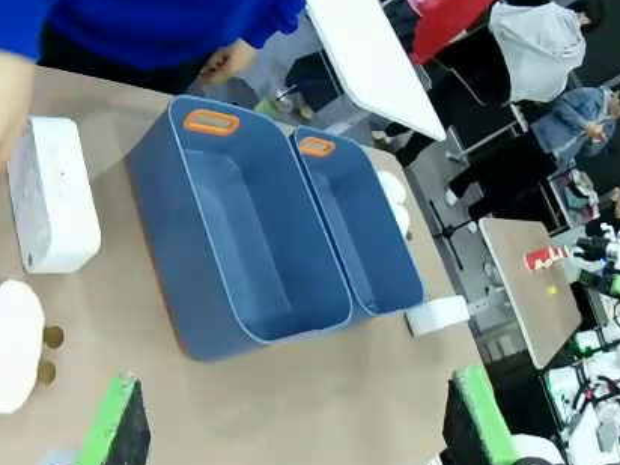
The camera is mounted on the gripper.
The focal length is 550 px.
the surface at [408, 206] to the surface at [145, 60] straight line: 25.3 in
distant one of the surface at [324, 301], the surface at [215, 348]: the surface at [324, 301]
the surface at [107, 264] observed depth: 20.1 in
camera depth of the surface at [291, 249]: 26.9 in
front-most of the surface at [408, 206], the surface at [145, 60]: the surface at [145, 60]
the surface at [134, 215] depth from viewpoint: 22.2 in
straight-line distance the surface at [134, 215] to the surface at [215, 348]: 6.8 in
